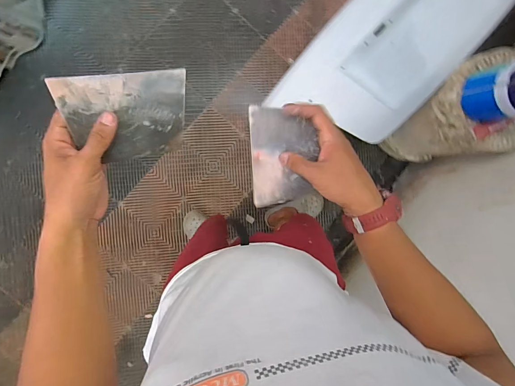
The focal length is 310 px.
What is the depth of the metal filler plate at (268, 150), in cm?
45.4
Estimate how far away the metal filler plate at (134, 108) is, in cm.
36.9
